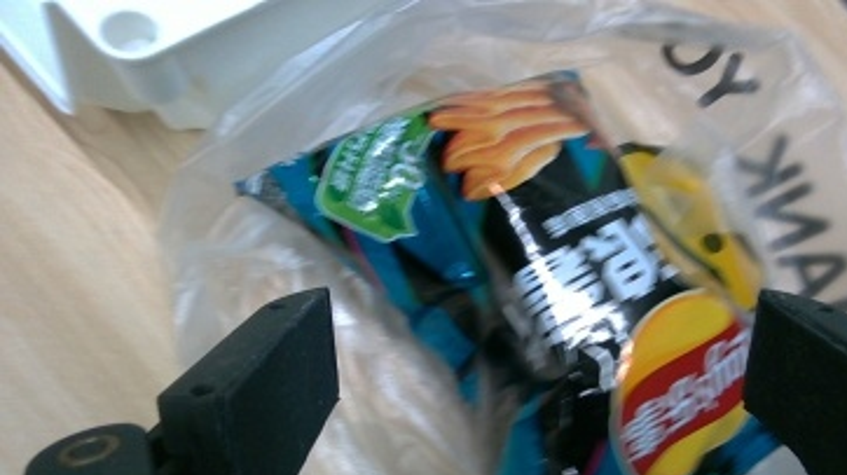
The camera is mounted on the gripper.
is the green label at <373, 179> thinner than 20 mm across no
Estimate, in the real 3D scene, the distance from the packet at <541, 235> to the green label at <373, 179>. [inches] 2.7 in
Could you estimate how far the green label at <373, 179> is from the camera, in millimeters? 177 mm
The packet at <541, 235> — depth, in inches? 5.7 in
